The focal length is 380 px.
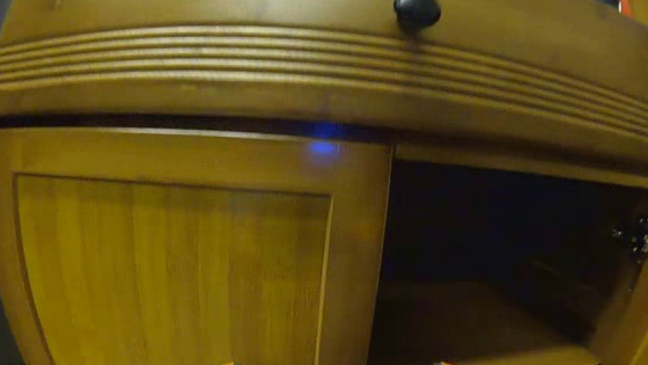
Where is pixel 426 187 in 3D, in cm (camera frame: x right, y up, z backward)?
(15.6, -0.7, -54.9)

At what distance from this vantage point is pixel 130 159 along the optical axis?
0.632 ft

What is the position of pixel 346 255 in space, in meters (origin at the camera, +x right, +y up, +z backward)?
(0.013, -0.049, -0.214)

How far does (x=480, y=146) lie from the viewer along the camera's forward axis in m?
0.205

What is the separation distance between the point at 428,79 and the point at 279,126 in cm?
8.6

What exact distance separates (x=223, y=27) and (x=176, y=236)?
0.454ft

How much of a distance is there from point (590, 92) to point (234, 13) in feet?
0.759

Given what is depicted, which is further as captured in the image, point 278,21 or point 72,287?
point 72,287

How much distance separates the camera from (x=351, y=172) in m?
0.202

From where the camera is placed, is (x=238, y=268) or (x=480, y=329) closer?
(x=238, y=268)

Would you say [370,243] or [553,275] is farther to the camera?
[553,275]

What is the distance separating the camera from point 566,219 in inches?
14.72

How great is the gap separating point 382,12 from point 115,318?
0.279 meters

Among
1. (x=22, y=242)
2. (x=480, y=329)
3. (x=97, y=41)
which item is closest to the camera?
(x=97, y=41)

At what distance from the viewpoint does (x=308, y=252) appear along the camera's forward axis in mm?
213

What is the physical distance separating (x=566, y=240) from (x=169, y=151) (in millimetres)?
428

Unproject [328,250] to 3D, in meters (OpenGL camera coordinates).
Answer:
(0.002, -0.045, -0.212)

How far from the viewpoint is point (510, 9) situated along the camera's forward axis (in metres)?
0.188

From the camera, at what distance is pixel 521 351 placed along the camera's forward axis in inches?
12.28

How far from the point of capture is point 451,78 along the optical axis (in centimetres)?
19.1

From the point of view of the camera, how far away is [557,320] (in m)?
0.357

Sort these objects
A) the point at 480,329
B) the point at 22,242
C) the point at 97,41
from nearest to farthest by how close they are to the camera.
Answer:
the point at 97,41 → the point at 22,242 → the point at 480,329

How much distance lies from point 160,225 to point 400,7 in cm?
19.5
